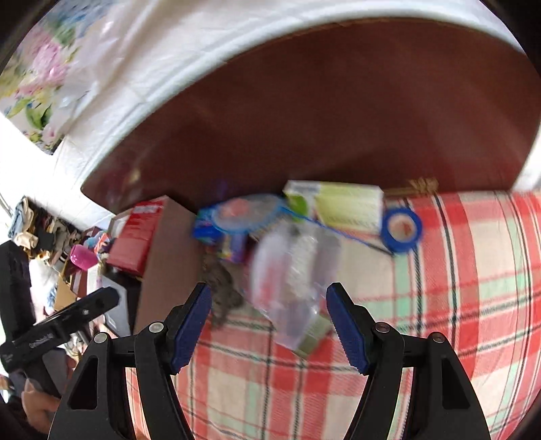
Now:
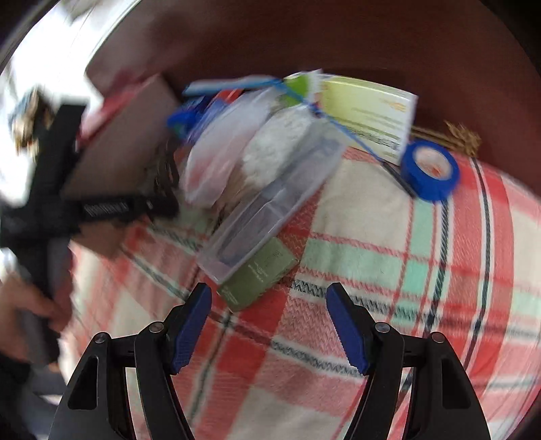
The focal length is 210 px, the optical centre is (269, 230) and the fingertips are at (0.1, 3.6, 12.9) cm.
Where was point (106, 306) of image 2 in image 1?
[200, 385]
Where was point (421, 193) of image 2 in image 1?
[398, 250]
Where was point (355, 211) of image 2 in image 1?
[358, 281]
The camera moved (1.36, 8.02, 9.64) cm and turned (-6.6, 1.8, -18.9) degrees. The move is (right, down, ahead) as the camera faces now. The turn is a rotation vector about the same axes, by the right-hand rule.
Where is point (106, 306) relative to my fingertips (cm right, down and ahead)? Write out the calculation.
In image 1: (200, 385)
Lens distortion: too large to triangulate
Depth by eye ≈ 20.9 cm
Right of the camera ≈ -22.4 cm
Down from the camera ≈ 10.4 cm
From the fingertips = (right, down, depth) - fingertips = (-22.4, 10.4, 20.9) - (0.1, 3.6, 12.9) = (-22.5, 6.8, 8.0) cm
Would the fingertips close on that exact spot? no
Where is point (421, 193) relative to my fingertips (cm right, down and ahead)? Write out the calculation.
In image 1: (398, 250)
Lens distortion: too large to triangulate
Depth by eye ≈ 13.5 cm
Right of the camera ≈ 12.2 cm
Down from the camera ≈ -3.0 cm
From the fingertips = (right, down, depth) - fingertips = (12.2, -3.0, 13.5) - (0.1, 3.6, 12.9) = (12.1, -6.6, 0.6) cm
Would the fingertips close on that exact spot? no
